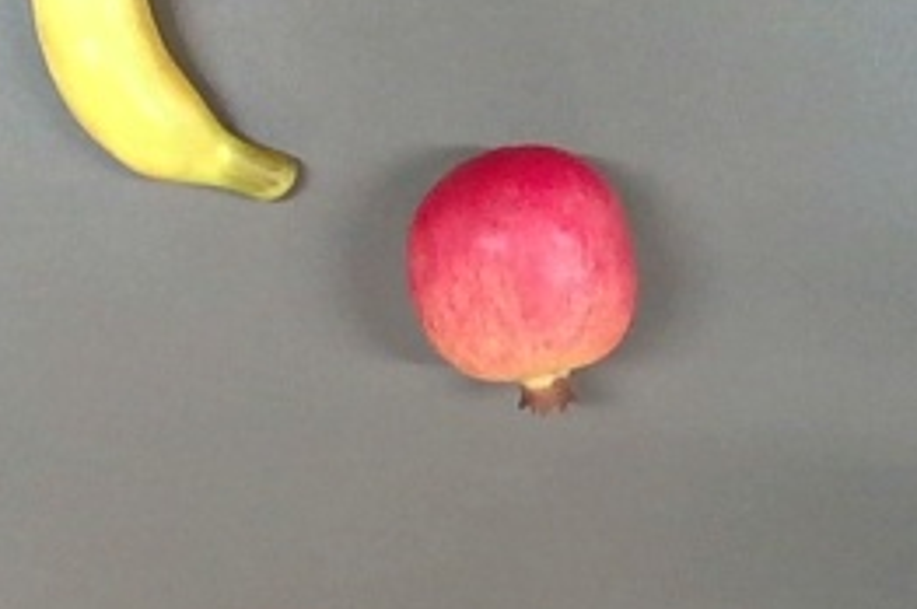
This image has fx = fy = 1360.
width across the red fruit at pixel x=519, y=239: 7.6 cm.
